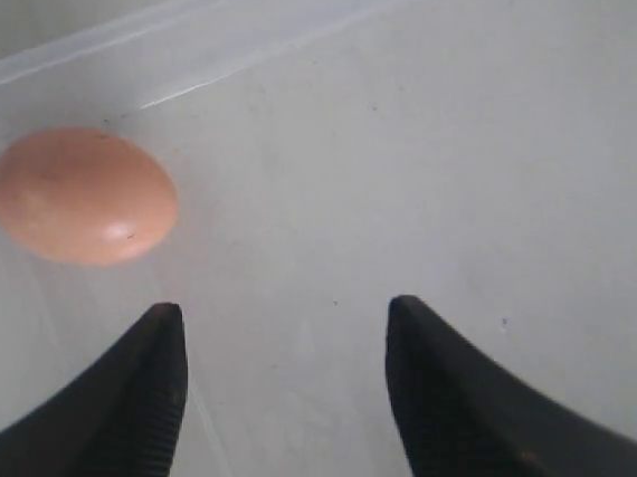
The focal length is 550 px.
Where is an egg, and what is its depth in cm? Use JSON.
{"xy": [82, 194], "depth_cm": 15.7}
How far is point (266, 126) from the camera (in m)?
0.214
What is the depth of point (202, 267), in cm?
20.7
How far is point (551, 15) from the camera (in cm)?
23.1
